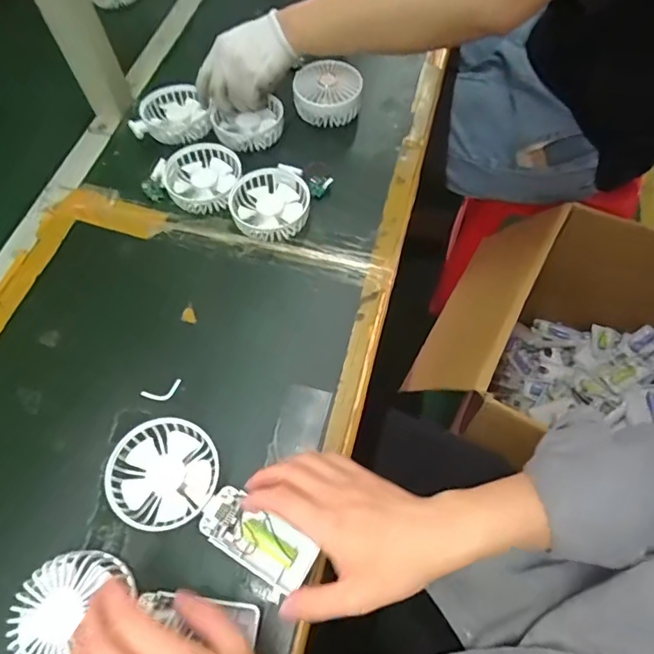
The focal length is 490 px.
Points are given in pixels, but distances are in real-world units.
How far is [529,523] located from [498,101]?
0.692 meters

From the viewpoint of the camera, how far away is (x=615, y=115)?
121.2 cm

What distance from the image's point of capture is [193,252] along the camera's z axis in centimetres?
54.6

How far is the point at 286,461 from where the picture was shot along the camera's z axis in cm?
39.0

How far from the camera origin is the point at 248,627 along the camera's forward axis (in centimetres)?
37.6

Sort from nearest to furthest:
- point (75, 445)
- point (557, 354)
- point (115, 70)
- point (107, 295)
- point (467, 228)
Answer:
1. point (75, 445)
2. point (107, 295)
3. point (115, 70)
4. point (557, 354)
5. point (467, 228)

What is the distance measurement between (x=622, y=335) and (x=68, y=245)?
3.332ft

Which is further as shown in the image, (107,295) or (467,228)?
(467,228)

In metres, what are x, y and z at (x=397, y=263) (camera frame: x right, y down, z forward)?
(0.077, -0.070, 0.542)

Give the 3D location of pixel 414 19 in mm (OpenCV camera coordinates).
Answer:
(97, -340, 543)

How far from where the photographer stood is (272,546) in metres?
0.397

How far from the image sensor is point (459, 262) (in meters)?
1.299

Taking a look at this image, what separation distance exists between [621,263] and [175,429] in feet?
2.637

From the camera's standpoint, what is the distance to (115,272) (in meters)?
0.535

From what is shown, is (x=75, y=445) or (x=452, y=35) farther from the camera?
(x=452, y=35)

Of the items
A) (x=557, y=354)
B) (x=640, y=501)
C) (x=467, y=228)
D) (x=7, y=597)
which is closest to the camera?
(x=640, y=501)

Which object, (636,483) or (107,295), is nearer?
(636,483)

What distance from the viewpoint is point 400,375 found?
1348 millimetres

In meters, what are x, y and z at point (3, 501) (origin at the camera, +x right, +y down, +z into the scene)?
(-0.285, 0.154, 0.433)

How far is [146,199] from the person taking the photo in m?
0.586

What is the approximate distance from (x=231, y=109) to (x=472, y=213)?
746mm

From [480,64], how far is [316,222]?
52.2 centimetres

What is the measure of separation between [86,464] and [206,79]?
45.4 cm
